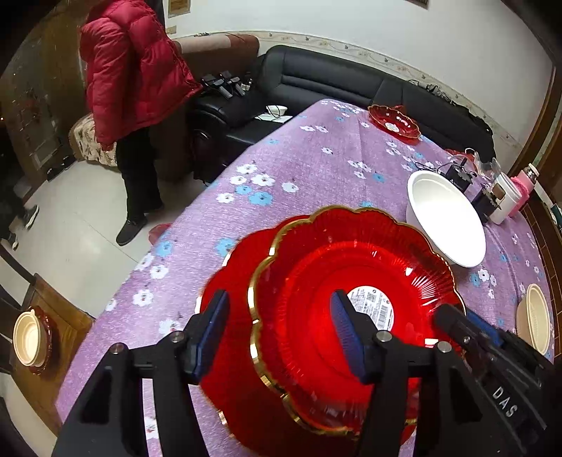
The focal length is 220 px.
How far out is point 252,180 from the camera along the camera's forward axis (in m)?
0.263

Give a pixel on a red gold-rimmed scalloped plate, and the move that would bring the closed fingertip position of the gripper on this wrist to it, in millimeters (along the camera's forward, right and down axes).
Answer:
[327, 281], offset (17, 33, -3)

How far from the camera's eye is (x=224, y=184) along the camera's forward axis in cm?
25.8

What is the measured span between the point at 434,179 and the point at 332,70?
1273mm

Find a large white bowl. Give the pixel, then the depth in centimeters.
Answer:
(446, 218), 25.8 centimeters

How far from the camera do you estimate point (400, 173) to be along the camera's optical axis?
0.351m

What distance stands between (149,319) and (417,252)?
0.234m

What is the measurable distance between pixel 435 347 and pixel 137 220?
133.9 centimetres

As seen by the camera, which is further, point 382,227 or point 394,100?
point 394,100

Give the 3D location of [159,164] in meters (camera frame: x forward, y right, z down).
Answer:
(1.112, -0.734, -0.440)

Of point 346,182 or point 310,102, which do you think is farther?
point 310,102

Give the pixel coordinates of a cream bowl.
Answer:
(534,316)

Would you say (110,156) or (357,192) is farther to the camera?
(110,156)

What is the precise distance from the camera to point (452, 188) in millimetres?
250

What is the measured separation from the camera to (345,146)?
0.370m

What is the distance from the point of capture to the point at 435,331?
12.3 centimetres

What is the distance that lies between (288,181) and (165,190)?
1313 millimetres

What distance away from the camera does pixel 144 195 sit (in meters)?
0.983

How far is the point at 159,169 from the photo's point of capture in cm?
114.7

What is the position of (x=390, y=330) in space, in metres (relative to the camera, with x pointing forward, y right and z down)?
(0.132, 0.080, 0.067)
